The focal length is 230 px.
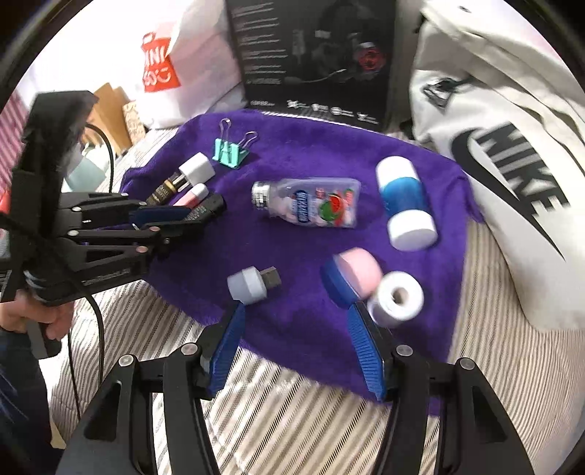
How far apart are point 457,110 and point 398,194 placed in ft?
0.381

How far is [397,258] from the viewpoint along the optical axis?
16.3 cm

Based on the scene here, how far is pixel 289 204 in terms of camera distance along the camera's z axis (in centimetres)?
16.6

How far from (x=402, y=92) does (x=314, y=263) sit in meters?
0.232

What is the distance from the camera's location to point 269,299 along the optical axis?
0.160 meters

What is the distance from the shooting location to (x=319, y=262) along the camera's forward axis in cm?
16.9

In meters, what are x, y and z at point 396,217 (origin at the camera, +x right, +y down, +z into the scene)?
(0.070, -0.022, 0.147)

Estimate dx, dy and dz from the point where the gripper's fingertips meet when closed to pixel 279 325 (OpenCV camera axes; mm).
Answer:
(-13, 16, 21)

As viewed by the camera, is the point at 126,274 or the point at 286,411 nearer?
the point at 126,274

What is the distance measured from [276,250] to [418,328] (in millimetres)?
122

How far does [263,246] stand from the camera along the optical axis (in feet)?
0.592

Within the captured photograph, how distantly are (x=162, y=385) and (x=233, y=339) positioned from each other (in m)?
0.040

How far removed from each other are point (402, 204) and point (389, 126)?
0.572 feet

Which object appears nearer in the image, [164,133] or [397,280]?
[397,280]

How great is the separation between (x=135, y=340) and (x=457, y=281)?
0.863 feet

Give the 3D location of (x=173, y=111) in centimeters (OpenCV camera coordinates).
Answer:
(-19.5, -21.7, 26.7)

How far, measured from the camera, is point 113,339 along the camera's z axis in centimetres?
15.4

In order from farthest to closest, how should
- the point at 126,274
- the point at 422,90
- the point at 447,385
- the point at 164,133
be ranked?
the point at 164,133 → the point at 422,90 → the point at 126,274 → the point at 447,385

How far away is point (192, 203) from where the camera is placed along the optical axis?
204 mm

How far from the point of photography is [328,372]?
108 millimetres

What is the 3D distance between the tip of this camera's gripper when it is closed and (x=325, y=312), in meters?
0.030

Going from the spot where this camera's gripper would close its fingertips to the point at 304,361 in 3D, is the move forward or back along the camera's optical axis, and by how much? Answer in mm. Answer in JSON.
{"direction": "back", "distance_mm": 18}

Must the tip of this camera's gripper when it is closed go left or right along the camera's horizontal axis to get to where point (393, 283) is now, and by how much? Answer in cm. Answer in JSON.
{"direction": "right", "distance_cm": 5.7}

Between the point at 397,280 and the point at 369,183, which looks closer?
the point at 397,280

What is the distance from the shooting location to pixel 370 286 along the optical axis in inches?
5.46

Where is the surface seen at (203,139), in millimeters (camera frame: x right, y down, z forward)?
(-123, -143, 252)

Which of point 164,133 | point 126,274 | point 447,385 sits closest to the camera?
point 447,385
